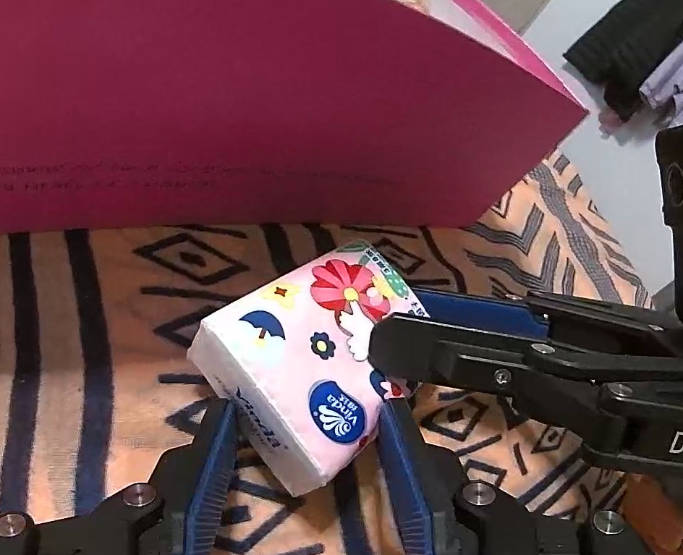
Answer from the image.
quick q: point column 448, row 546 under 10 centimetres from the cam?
Yes
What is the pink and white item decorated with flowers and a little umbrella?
It is a pack of Vinda tissues.
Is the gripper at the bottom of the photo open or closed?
Partly open
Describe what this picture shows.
Black and blue robot gripper fingers are around a pink floral tissue pack on an orange and dark patterned cloth, with a large magenta box or bag behind it.
